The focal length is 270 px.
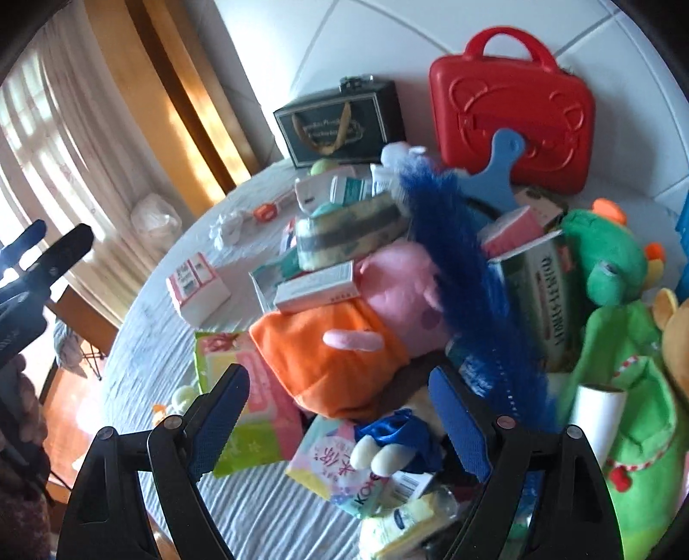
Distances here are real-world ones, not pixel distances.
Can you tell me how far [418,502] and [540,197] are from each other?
428 millimetres

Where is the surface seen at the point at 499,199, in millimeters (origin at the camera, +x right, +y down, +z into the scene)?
(197, -117, 269)

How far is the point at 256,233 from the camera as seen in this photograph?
0.505 metres

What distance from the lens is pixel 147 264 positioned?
4.080 ft

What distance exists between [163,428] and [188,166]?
978mm

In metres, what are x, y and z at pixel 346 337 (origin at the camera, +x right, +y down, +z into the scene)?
(0.005, 0.029, 0.174)

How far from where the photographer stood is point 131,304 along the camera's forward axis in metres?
1.251

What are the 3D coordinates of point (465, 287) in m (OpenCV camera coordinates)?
(0.092, -0.005, 0.179)

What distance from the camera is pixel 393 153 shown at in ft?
1.529

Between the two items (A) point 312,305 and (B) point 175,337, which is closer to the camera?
(A) point 312,305

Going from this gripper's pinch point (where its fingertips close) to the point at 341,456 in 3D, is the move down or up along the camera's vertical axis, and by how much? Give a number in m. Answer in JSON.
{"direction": "down", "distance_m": 0.093}

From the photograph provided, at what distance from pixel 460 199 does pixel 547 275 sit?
103 mm

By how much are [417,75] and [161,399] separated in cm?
78.8

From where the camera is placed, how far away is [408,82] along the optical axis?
44.0 cm

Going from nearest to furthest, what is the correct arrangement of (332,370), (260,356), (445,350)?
(332,370) < (445,350) < (260,356)

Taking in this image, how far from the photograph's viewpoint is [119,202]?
1.042 m

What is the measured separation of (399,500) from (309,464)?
3.14 inches

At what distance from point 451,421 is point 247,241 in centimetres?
49.4

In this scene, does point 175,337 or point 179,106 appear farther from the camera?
point 179,106

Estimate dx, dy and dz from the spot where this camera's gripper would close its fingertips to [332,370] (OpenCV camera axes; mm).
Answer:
(-7, 20, 62)

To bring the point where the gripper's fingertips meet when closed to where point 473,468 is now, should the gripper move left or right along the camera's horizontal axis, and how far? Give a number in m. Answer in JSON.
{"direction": "right", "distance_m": 0.042}

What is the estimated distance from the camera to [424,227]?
0.212 meters

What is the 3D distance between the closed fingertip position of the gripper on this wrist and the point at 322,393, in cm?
7.7

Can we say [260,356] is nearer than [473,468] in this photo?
No

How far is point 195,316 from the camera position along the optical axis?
377 millimetres

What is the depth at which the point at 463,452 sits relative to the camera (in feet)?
0.237

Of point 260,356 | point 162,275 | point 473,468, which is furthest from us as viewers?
point 162,275
